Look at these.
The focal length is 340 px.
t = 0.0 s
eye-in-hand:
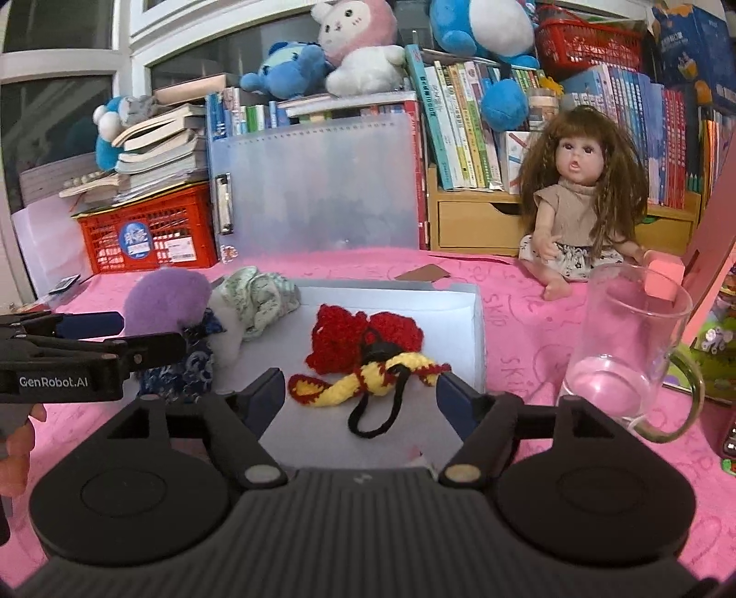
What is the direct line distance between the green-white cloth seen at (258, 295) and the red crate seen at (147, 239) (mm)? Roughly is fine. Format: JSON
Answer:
{"estimate_mm": 417}
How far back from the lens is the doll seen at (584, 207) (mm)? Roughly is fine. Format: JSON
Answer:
{"estimate_mm": 361}
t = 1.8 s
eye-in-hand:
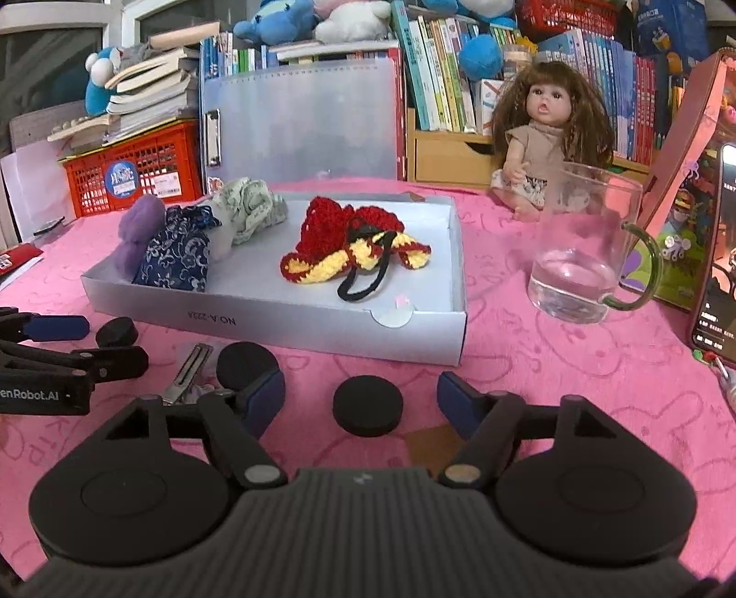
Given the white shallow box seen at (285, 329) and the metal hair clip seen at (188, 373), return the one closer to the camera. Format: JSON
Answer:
{"estimate": "metal hair clip"}
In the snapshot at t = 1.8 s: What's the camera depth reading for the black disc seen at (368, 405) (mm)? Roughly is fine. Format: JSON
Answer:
{"estimate_mm": 152}
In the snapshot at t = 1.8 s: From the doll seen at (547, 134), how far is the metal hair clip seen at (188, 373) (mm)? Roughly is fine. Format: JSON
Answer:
{"estimate_mm": 491}
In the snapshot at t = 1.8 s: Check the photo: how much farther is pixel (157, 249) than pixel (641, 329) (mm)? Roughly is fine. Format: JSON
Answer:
{"estimate_mm": 45}
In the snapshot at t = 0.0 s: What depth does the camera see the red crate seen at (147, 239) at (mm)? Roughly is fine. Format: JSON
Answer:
{"estimate_mm": 564}
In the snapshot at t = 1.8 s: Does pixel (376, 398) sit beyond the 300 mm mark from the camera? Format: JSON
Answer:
{"estimate": false}
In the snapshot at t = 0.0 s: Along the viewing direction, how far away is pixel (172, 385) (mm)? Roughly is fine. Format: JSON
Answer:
{"estimate_mm": 221}
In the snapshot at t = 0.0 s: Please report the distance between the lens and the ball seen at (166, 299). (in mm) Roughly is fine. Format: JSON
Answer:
{"estimate_mm": 233}
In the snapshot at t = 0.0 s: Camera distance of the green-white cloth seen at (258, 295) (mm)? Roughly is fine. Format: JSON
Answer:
{"estimate_mm": 314}
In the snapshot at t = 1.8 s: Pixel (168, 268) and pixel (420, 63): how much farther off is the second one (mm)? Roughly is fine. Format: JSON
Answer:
{"estimate_mm": 250}
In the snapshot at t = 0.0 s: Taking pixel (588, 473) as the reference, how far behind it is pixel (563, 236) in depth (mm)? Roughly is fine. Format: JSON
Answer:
{"estimate_mm": 323}
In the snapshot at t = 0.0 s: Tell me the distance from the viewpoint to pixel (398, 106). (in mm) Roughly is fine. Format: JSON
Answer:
{"estimate_mm": 451}
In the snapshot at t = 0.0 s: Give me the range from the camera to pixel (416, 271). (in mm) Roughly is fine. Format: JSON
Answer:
{"estimate_mm": 441}
